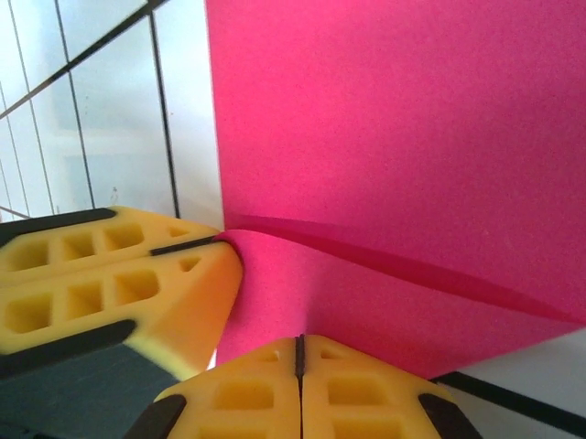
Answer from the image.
Query: Taking 6 inches as the threshold, is the spot at pixel (x=380, y=316) beyond it from the camera? True or false?
Result: false
Query: Tell me the distance from the viewpoint to the spot at pixel (x=210, y=205). Roughly is fine. Say it as you would aloud.
Result: five inches
Query: camera to the spot at pixel (x=297, y=195) distance pls
Roughly is fine. Say it as you would aloud.
Result: four inches
Query: If I'm looking through this camera, how far away is the spot at pixel (x=374, y=319)? Roughly is fine. Say it as you would aloud.
Result: three inches
Query: From this vantage point, how far off is the spot at pixel (x=428, y=365)? Roughly is fine. Say it as you would aloud.
Result: three inches
Query: Quick one: depth of the spot at pixel (x=393, y=133)? Roughly is fine. Say it as you would aloud.
Result: three inches
Query: Has the spot at pixel (x=341, y=235) got more than 2 inches of space between it and the camera? True or false?
Result: true
Query: What is the true 3D distance from the spot at pixel (x=210, y=205) to the spot at pixel (x=428, y=365)? Roughly is fine. Say it as you would aloud.
Result: three inches
